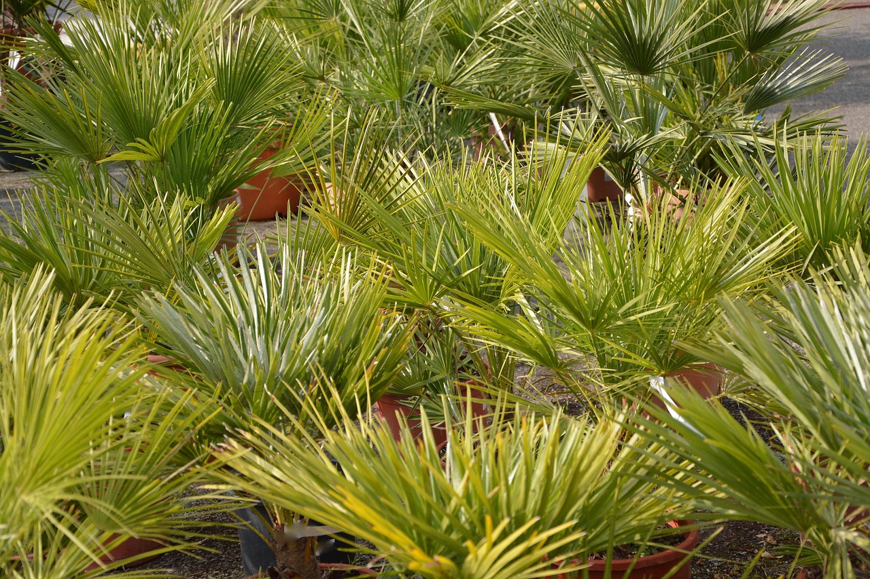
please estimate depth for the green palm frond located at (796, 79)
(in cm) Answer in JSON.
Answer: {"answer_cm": 431.1}
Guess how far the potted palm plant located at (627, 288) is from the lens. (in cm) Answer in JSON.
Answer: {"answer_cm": 286.0}
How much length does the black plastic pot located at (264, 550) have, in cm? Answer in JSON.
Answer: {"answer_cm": 27.7}
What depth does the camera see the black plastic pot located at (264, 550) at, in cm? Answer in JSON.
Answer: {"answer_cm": 318.7}
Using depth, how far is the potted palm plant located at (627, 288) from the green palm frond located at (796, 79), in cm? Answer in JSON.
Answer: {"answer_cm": 176.5}
